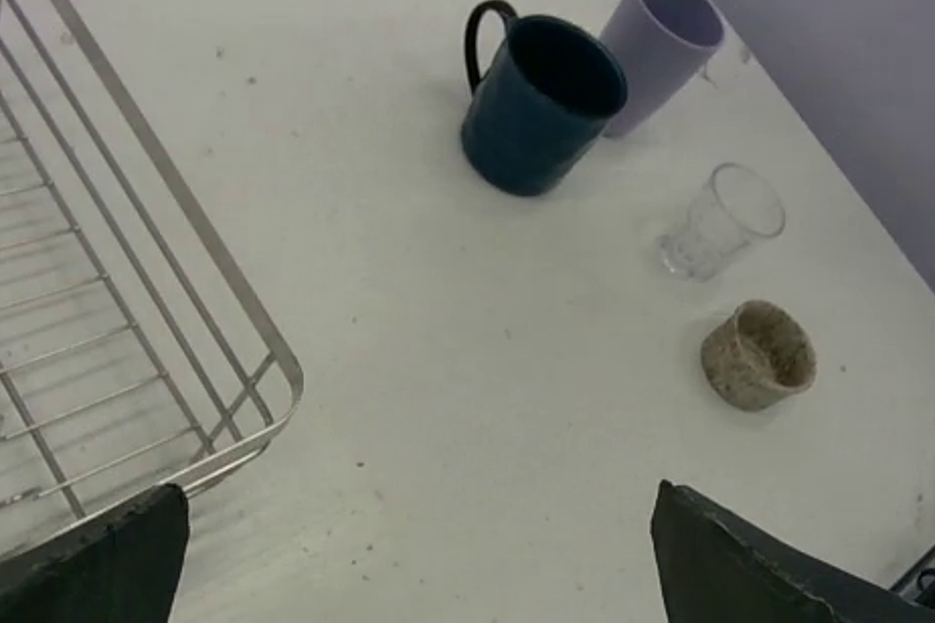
| the navy cup real width | 10.0 centimeters |
